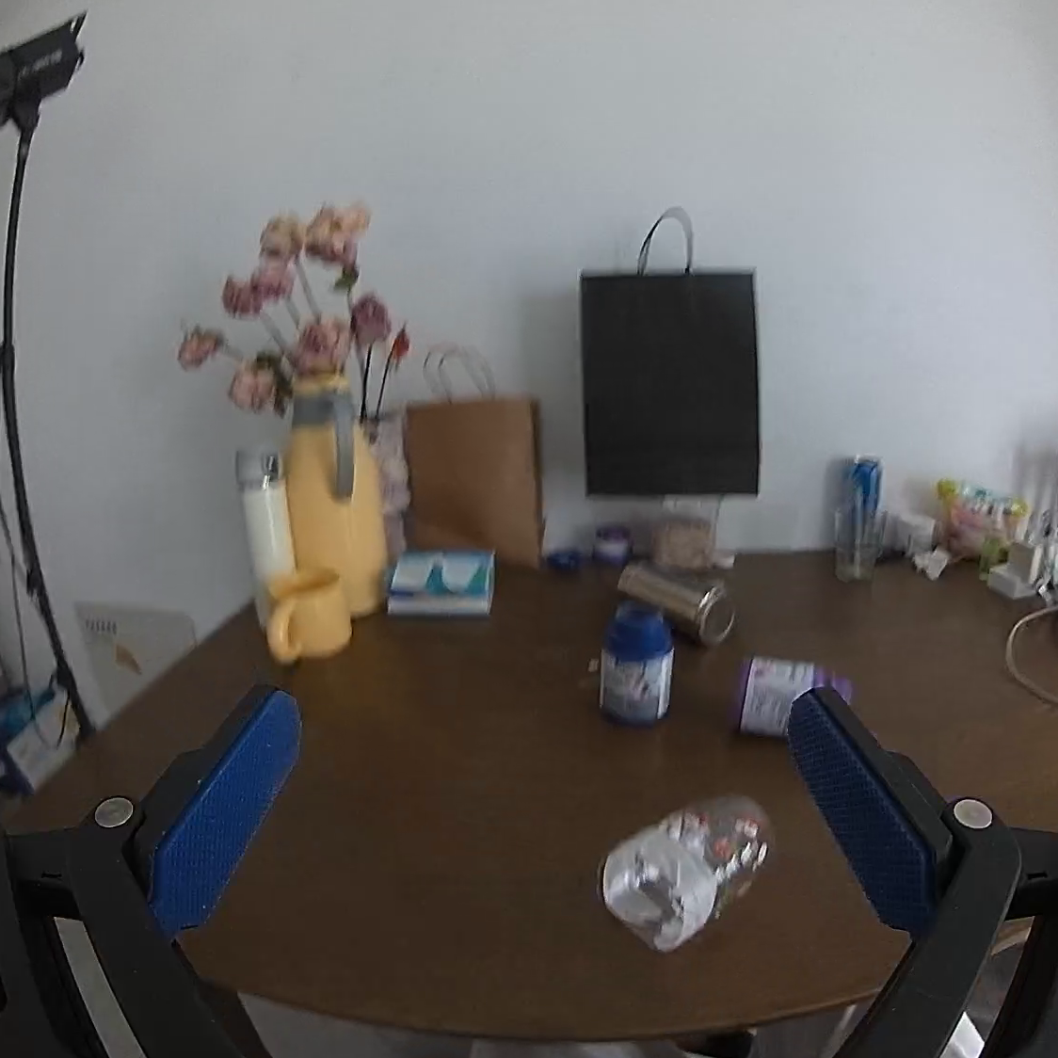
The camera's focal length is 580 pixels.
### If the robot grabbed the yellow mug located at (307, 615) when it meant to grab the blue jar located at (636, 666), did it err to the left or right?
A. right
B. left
B

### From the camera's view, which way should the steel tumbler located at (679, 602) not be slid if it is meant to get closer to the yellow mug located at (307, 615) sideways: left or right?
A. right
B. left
A

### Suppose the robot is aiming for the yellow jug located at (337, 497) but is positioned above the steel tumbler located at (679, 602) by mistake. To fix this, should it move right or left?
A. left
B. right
A

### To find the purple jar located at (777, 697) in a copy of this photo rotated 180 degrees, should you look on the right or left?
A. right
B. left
B

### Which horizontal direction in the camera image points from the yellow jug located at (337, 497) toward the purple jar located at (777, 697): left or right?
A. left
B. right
B

